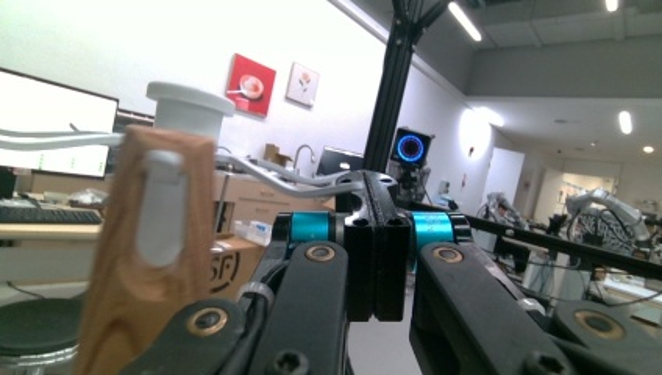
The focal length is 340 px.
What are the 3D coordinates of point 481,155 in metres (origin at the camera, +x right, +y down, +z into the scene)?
(2.888, -0.610, 6.499)

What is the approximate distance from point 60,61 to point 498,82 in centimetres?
588.8

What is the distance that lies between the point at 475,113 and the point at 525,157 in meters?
1.238

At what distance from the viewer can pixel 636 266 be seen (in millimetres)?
849

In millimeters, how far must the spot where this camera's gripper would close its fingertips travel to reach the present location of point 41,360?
1206

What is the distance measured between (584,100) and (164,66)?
5474 millimetres

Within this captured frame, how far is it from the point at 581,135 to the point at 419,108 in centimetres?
299.8

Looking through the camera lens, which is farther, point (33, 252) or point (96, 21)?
point (96, 21)

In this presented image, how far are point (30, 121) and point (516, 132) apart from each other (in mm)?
6997

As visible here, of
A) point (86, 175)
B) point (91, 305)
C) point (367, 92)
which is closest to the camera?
point (91, 305)

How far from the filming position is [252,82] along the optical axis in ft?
10.662

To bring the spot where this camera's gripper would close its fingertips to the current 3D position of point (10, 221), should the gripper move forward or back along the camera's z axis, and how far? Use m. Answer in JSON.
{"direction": "forward", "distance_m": 1.044}

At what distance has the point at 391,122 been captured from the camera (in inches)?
53.47

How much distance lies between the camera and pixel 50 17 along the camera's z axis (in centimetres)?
219.6

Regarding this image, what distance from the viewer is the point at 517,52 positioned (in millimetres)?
5566

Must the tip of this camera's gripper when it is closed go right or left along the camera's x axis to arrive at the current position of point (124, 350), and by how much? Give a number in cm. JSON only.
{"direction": "left", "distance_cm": 6.9}

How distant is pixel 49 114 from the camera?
1.322 metres

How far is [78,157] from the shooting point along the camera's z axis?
1422 millimetres

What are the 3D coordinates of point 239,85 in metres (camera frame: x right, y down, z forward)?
(-0.859, -0.955, 3.168)

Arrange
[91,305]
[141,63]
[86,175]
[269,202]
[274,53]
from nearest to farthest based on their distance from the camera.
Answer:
[91,305]
[86,175]
[141,63]
[269,202]
[274,53]

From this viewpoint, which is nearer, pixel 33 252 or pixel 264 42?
pixel 33 252

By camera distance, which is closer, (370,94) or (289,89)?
(289,89)

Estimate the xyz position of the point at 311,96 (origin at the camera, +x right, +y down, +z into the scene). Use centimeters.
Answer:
(-22.1, -101.0, 375.9)

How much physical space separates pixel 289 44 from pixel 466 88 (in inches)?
153.62

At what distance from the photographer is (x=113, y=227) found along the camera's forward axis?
0.096 metres

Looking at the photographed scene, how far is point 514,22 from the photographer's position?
484.3cm

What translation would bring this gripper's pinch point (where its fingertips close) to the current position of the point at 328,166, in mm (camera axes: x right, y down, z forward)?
(-41, -240, 3693)
